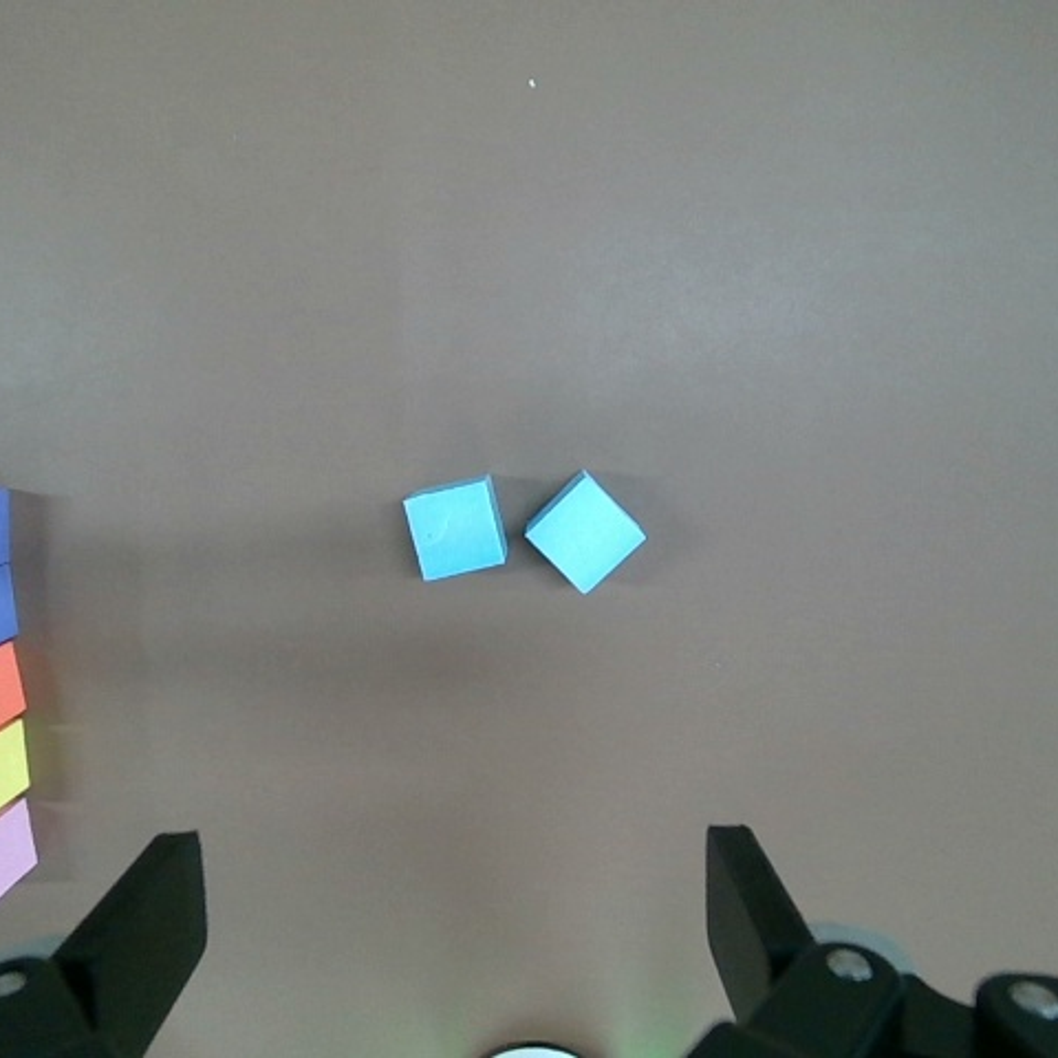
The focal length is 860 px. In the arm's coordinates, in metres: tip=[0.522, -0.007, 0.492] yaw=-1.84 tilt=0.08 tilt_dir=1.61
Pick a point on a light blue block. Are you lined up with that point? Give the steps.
Light blue block: at (583, 530)
Spot straight below the gripper: (541, 527)
Error right in the picture ≈ 0.028 m
Error up in the picture ≈ -0.001 m
Picture right, in the arm's axes = (cos(yaw), sin(yaw)) = (cos(-1.84), sin(-1.84)) = (-0.266, -0.964)
Picture up, in the arm's axes = (-sin(yaw), cos(yaw)) = (0.964, -0.266)
Move = error right * picture right + error up * picture up = 0.028 * (-0.266, -0.964) + (-0.001) * (0.964, -0.266) = (-0.008, -0.027) m
New position = tip + move = (0.522, -0.007) + (-0.008, -0.027) = (0.514, -0.034) m
Length of the move = sqrt((-0.008)^2 + (-0.027)^2) = 0.028 m
Lined up (within 0.02 m)? 0.028 >= 0.02, so no
